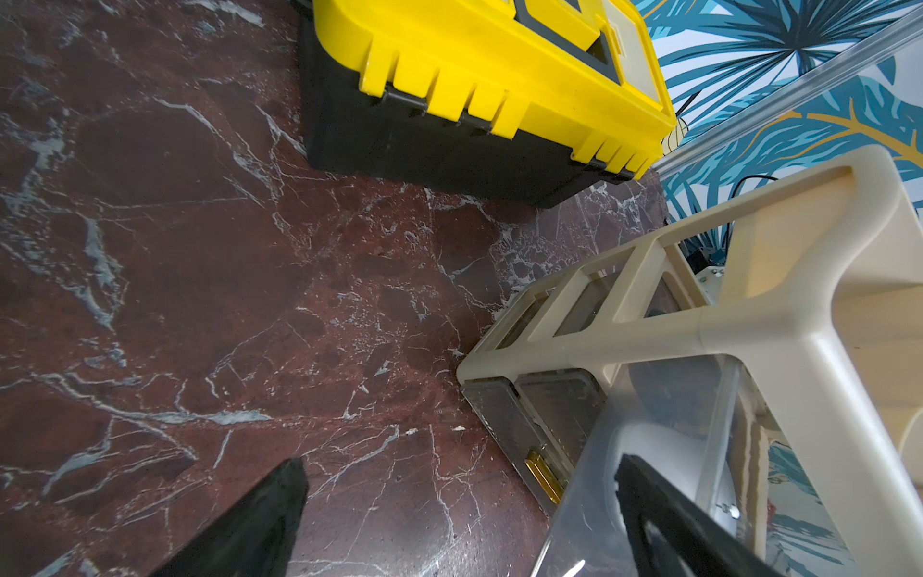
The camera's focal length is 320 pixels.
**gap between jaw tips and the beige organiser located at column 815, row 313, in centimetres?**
About 14.3 centimetres.

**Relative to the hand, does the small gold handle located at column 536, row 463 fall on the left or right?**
Right.

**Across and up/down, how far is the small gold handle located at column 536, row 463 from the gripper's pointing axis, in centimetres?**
6.5 centimetres right; 16.3 centimetres down.

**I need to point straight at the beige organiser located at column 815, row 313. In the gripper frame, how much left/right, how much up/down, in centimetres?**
13.4 centimetres right; 2.5 centimetres up.

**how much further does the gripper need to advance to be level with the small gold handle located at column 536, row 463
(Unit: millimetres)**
About 121 millimetres.

